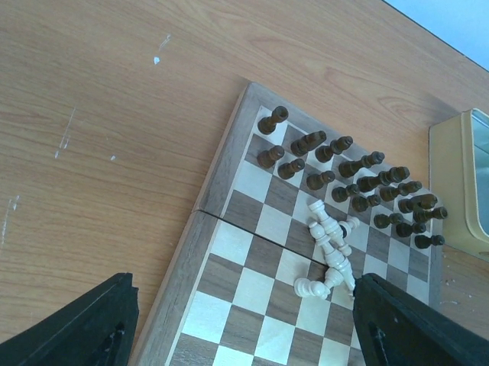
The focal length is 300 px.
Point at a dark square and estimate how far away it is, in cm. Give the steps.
Pixel: (243, 324)
Endpoints: (236, 349), (248, 310)
Size in pixels = √((248 − 236)² + (349 − 310)²) = 41 px
Physical size ≈ 2.9 cm
Distance from the camera = focal length × physical size / size in pixels = 300 × 2.9 / 41 = 21.2 cm
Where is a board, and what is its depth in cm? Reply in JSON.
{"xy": [243, 197], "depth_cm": 25.8}
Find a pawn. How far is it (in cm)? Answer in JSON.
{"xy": [267, 158], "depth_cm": 26.6}
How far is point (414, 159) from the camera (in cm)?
41.0
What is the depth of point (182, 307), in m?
0.215
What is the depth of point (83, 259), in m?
0.219
